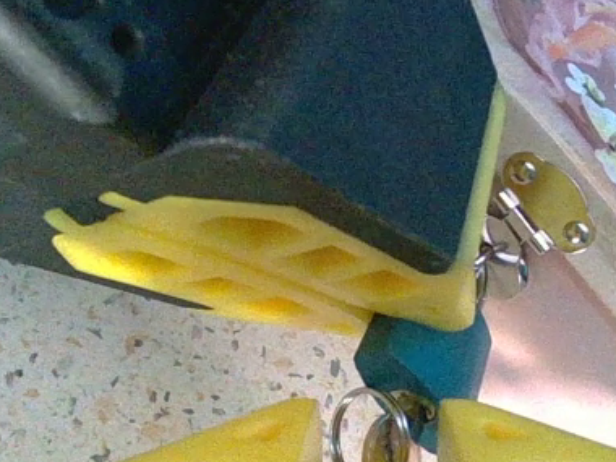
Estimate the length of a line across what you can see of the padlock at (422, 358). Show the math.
Real span ≈ 2.0 cm
Edge pixels: (371, 320), (474, 396)
Apparent span = √((474 - 371)² + (396 - 320)²) = 128 px
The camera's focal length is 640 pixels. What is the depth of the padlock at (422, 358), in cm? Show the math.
Depth = focal length · real span / apparent span = 640 · 2.0 / 128 = 10.0 cm
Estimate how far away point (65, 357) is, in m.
0.136
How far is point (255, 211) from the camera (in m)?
0.063
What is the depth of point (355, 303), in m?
0.094
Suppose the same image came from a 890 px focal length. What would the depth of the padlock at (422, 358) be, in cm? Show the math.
Depth = focal length · real span / apparent span = 890 · 2.0 / 128 = 13.9 cm
